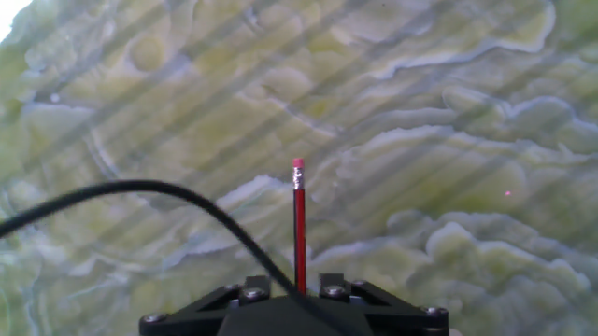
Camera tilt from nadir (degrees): 3
